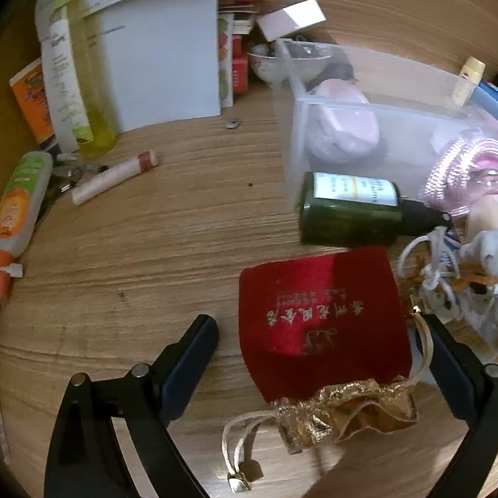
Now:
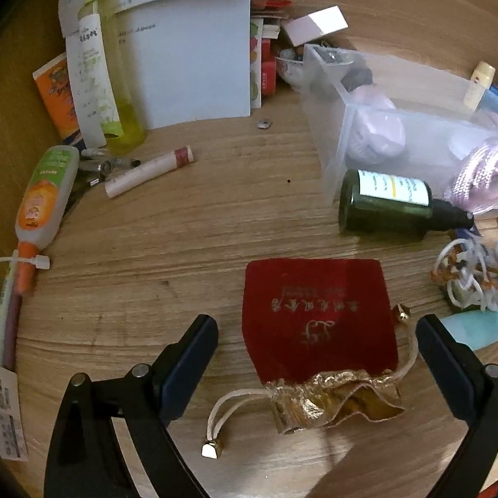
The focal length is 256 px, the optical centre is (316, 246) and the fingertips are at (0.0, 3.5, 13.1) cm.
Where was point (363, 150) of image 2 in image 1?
[329, 148]
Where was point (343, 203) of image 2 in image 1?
[302, 208]
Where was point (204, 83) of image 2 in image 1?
[171, 83]
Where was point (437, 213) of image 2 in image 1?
[407, 216]
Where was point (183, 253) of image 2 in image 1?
[139, 264]
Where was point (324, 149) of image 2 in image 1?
[286, 149]
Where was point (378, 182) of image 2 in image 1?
[336, 184]
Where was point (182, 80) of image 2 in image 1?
[150, 81]
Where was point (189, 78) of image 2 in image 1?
[157, 79]
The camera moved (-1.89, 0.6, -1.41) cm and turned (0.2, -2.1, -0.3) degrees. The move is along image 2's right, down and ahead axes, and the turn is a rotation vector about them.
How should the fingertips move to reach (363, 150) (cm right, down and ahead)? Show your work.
Match in image 1: (329, 148)
Lens distortion: too large to triangulate
Estimated depth ~ 14.2 cm
Right of the camera ~ 2.8 cm
Down from the camera ~ -5.7 cm
From the fingertips = (right, down, depth) - fingertips = (2.8, -5.7, 14.2) - (0.0, 3.5, 13.1) = (2.8, -9.2, 1.1) cm
Between the fingers? no
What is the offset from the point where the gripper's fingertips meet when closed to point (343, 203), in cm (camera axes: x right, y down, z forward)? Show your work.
Match in image 1: (302, 208)
Lens distortion: small
With the camera's turn undone = (302, 208) rotated by (-0.2, 2.1, 0.3) degrees = (312, 209)
Shift in x = 312 - 343 = -31 px
Pixels from centre = 312 - 316 = -4 px
Depth = (focal length * move right - pixels from centre * move ahead) / shift = (256 * (-1.89) - (-4) * (-1.41)) / (-31) = (-483.84 - 5.64) / (-31) = -489.48 / (-31) = 15.8 cm
Right of the camera = (x - centre x) * depth / focal length = (343 - 316) * 15.8 / 256 = 1.7 cm
Down from the camera = (y - centre y) * depth / focal length = (203 - 246) * 15.8 / 256 = -2.7 cm
From the fingertips = (right, down, depth) - fingertips = (1.7, -2.7, 15.8) - (0.0, 3.5, 13.1) = (1.7, -6.2, 2.7) cm
Between the fingers? no
